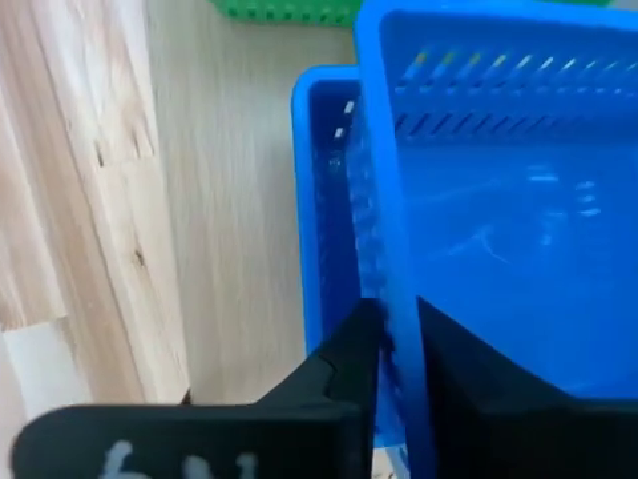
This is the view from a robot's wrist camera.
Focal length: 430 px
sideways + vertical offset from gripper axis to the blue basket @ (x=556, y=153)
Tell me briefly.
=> 73 millimeters right and 29 millimeters up.
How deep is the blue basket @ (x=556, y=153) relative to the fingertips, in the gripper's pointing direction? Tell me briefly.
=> 75 millimeters more.
